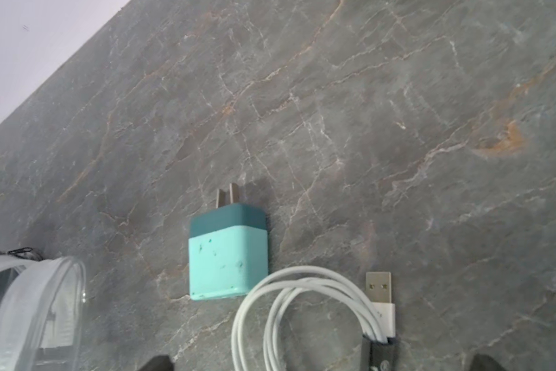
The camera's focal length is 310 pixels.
| the adapter measured width (m) | 0.05 |
| the adapter depth from viewpoint (m) | 0.16 |
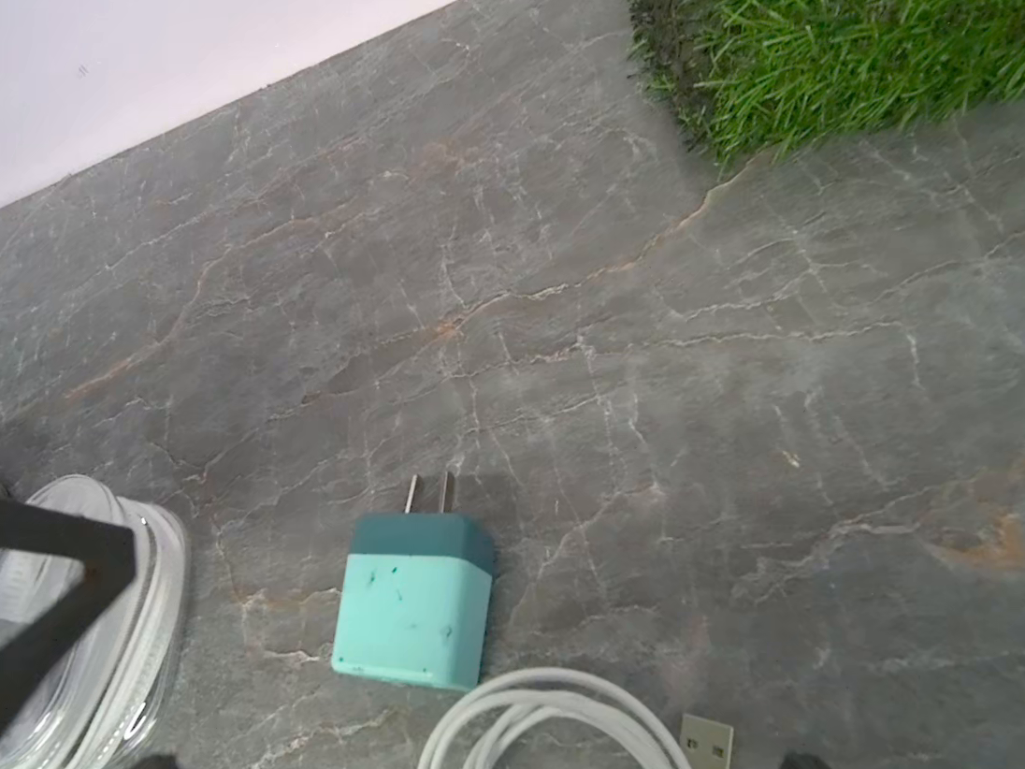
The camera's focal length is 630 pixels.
| the teal plug adapter measured width (m) | 0.04 |
| the teal plug adapter depth from viewpoint (m) | 0.18 |
